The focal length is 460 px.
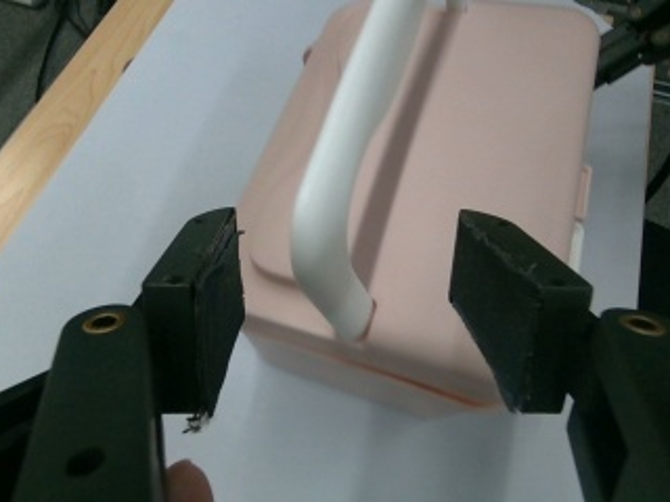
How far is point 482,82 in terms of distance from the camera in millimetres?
233

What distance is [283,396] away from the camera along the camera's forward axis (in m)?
0.329

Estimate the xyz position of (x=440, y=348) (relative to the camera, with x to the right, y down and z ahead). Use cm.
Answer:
(4.2, 3.9, 18.2)

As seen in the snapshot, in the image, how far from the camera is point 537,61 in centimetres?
23.7

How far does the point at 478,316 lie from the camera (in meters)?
0.098

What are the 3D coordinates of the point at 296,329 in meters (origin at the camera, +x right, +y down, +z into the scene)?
(-0.017, 0.035, 0.200)

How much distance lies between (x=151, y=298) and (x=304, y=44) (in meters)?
0.454

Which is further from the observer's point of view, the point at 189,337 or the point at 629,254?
the point at 629,254

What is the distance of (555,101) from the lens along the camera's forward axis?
8.93 inches

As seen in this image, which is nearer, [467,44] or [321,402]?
[467,44]

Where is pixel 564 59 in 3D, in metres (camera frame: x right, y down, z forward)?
(0.118, -0.099, 0.237)

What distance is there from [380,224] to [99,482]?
16.5cm

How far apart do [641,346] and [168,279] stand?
0.245ft

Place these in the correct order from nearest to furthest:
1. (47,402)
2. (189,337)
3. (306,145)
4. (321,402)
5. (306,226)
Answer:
(47,402), (189,337), (306,226), (306,145), (321,402)

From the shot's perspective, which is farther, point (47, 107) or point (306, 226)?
point (47, 107)

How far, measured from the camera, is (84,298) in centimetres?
35.4

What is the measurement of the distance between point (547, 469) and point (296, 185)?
26.3 cm

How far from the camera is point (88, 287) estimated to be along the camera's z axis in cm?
35.8

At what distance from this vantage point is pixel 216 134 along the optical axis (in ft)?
1.381

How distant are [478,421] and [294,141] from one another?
0.768 ft

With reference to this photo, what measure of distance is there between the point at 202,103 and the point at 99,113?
9.9 cm

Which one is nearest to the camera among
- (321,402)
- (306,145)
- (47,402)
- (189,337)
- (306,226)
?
(47,402)

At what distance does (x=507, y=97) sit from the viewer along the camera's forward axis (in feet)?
0.750
